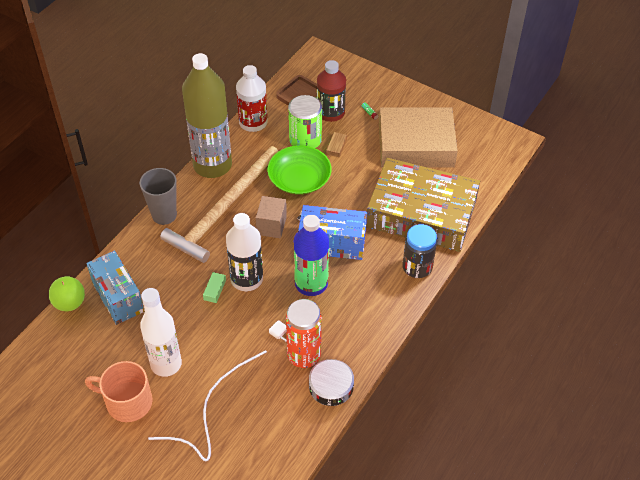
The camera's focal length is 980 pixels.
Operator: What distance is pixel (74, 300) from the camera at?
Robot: About 1.92 metres
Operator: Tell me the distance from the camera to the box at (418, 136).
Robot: About 2.18 metres
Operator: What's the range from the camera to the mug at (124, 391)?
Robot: About 1.84 metres
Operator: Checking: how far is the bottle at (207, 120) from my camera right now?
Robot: About 2.03 metres
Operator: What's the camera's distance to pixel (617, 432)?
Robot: About 2.72 metres
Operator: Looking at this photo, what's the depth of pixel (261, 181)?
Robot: About 2.17 metres
